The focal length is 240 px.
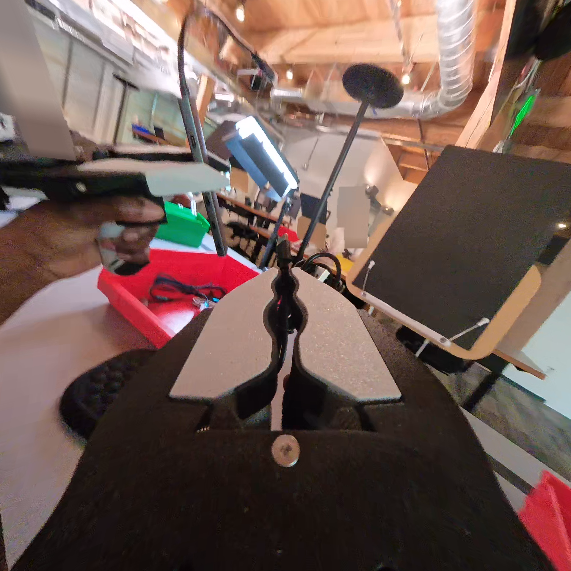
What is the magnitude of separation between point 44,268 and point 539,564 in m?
0.291

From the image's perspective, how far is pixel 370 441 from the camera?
5.2 centimetres

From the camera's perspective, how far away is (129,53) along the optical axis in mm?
4960

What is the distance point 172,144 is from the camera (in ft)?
15.399

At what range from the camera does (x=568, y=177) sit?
0.494 metres

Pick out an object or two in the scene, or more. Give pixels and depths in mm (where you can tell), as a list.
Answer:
- black usb-c cable (283,247)
- black panel (463,241): 544 mm
- red bin (139,306): 363 mm
- white table (46,333): 322 mm
- green bin (182,225): 814 mm
- hub (214,219): 209 mm

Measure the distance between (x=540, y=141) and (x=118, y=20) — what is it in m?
7.486

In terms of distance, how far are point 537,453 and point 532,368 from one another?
1.500 m

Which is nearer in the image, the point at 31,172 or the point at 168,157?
the point at 31,172

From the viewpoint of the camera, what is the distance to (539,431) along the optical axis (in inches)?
97.99

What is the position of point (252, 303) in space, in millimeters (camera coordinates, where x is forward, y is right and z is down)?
(98, -13, 7)

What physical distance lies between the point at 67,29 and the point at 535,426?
944.1 centimetres

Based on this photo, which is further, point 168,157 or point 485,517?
point 168,157

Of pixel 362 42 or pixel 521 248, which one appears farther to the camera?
pixel 362 42

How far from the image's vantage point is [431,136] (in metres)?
4.201

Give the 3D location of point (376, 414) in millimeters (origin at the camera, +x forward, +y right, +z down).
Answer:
(61, 23, 33)

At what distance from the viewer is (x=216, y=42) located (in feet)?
14.182

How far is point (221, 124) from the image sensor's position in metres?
1.194
